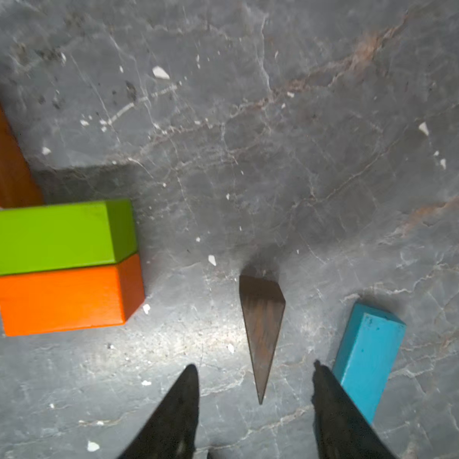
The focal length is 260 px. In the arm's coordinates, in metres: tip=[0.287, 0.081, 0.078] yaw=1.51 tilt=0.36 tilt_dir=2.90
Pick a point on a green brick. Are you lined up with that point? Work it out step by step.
Green brick: at (45, 238)
Going straight down, the gripper lands at: (257, 323)
Gap right in the picture ~ -0.103 m
Gap up in the picture ~ 0.043 m
Picture right, in the arm's axes = (cos(yaw), sin(yaw)) = (cos(1.51), sin(1.51)) = (0.061, 0.998)
Picture up, in the arm's axes = (-sin(yaw), cos(yaw)) = (-0.998, 0.061)
Move = gap right * picture right + gap up * picture up = -0.103 * (0.061, 0.998) + 0.043 * (-0.998, 0.061) = (-0.049, -0.100) m
New position = tip + move = (0.287, 0.081) + (-0.049, -0.100) = (0.238, -0.019) m
Distance to move = sqrt((-0.049)**2 + (-0.100)**2) = 0.111 m
Lined up (within 0.02 m)? 0.111 >= 0.02, so no
